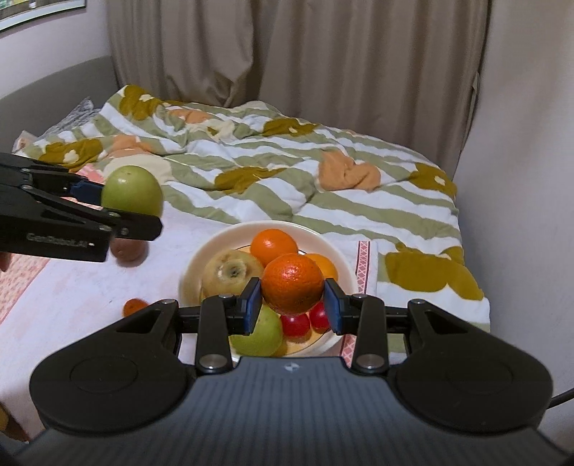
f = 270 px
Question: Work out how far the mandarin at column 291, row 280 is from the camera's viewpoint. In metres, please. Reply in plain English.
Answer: The depth of the mandarin at column 291, row 280 is 0.130 metres.

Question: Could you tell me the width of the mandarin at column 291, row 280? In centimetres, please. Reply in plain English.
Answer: Width-wise, the mandarin at column 291, row 280 comes in at 3.3 centimetres.

